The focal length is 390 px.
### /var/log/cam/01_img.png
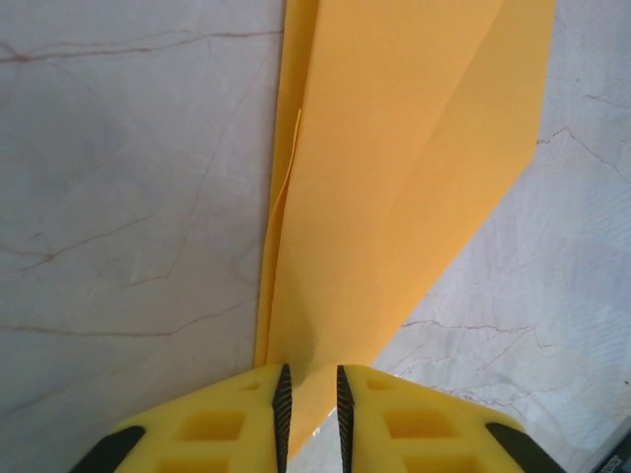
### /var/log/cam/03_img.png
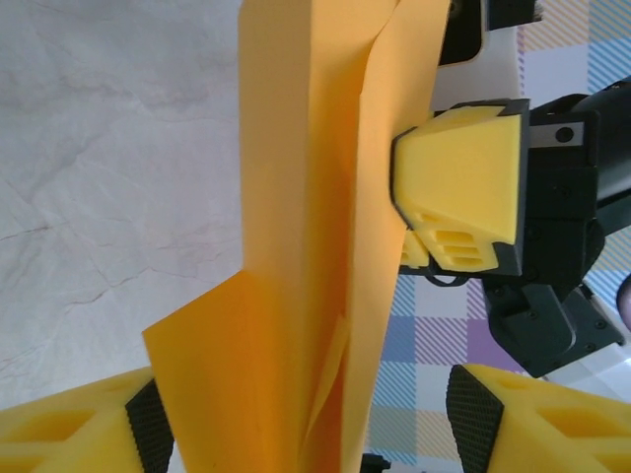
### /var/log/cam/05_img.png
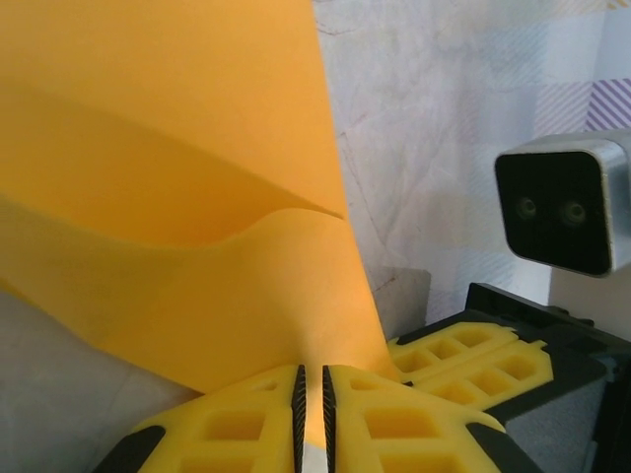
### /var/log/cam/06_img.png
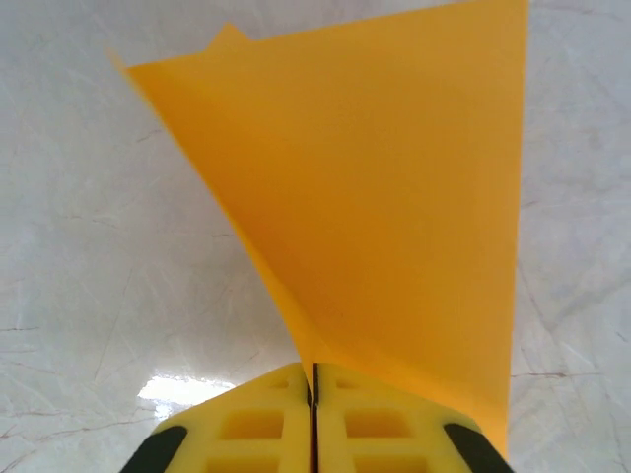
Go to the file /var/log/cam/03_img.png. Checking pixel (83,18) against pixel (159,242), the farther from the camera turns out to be pixel (159,242).
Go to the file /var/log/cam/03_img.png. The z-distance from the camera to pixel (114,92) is 25.0 cm.
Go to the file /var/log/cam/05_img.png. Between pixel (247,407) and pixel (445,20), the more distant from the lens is pixel (445,20).
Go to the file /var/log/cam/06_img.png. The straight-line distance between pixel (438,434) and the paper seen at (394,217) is 6.2 cm.
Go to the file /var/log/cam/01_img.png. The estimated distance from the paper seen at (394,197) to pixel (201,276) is 5.3 cm.
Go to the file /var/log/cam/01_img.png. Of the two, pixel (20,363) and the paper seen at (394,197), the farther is the paper seen at (394,197).
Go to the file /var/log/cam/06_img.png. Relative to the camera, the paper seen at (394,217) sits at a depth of 11.0 cm.
